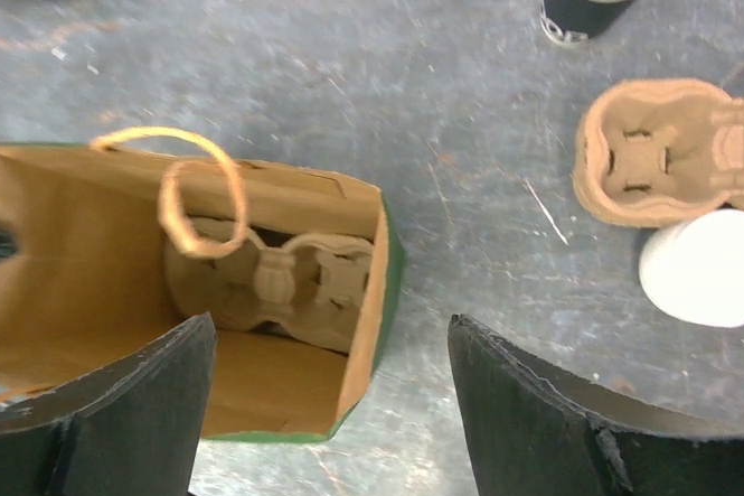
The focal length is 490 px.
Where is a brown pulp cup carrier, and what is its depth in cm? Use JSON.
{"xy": [688, 150], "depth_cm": 37.8}
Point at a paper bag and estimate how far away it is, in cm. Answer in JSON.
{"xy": [49, 314], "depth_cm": 31.5}
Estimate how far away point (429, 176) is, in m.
0.461
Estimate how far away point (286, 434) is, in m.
0.229
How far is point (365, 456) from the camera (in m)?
0.466
